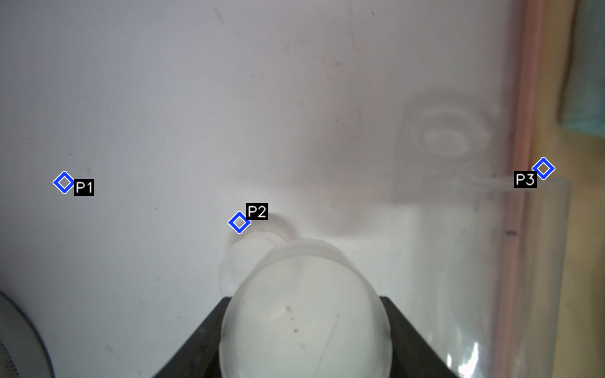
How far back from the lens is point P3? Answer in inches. Approx. 4.6 inches.
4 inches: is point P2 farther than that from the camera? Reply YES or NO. YES.
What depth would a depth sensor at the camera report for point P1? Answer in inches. Approx. 6.8 inches.
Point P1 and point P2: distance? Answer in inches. Approx. 6.0 inches.
